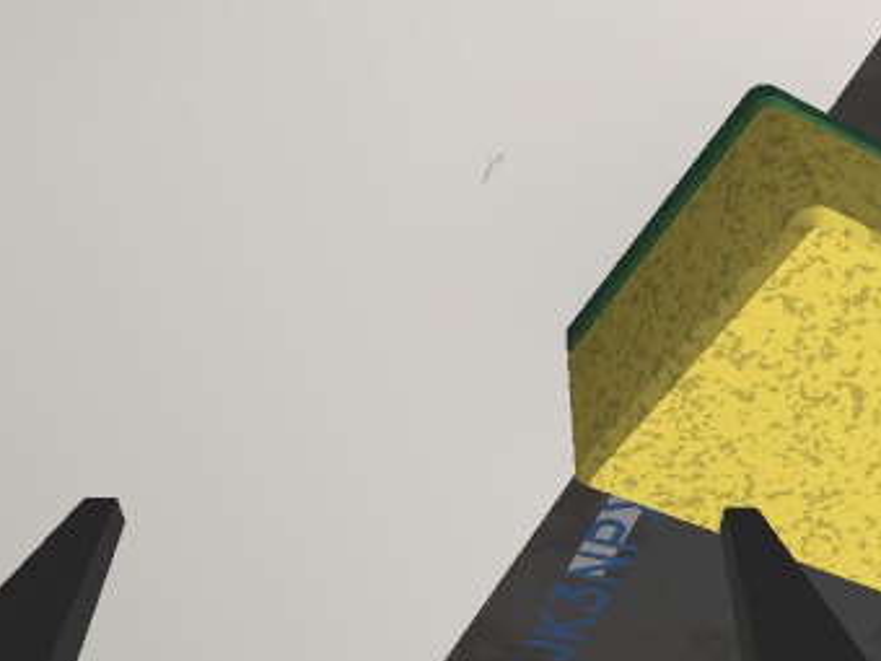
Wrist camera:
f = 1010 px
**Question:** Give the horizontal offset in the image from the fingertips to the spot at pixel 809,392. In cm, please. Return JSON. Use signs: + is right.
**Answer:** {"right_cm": 5.5}

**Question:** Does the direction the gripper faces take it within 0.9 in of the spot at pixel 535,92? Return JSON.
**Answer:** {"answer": false}

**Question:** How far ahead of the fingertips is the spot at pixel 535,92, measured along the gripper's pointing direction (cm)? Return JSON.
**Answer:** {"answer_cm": 5.4}

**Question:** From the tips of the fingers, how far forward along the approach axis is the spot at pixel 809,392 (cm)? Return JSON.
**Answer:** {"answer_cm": 1.8}

